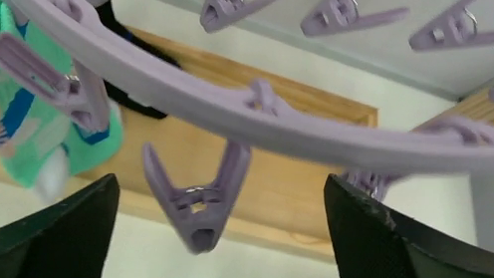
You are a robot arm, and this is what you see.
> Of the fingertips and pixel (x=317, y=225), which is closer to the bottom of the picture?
pixel (x=317, y=225)
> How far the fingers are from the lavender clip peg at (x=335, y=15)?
0.115 m
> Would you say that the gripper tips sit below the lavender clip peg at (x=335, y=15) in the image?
yes
